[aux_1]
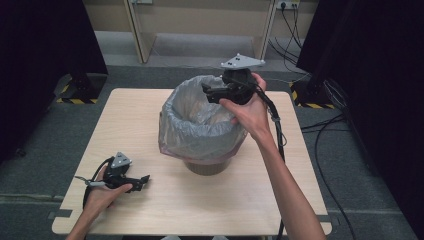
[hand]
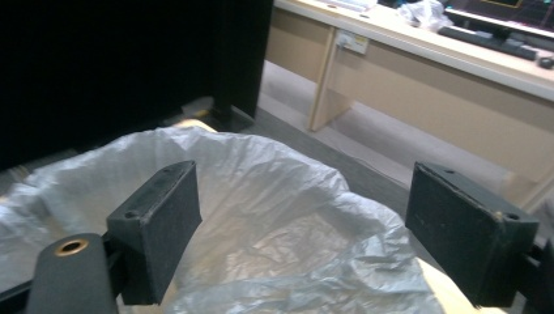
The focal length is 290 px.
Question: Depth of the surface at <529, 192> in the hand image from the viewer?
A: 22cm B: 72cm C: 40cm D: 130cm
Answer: D

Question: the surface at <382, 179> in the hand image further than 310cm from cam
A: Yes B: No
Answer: B

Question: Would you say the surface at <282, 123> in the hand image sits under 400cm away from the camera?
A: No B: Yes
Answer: B

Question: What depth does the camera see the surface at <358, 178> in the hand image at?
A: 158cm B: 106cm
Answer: A

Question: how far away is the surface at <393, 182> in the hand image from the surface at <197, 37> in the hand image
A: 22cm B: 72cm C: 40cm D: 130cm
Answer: D

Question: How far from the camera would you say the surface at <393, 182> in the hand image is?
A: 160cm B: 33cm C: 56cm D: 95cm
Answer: A

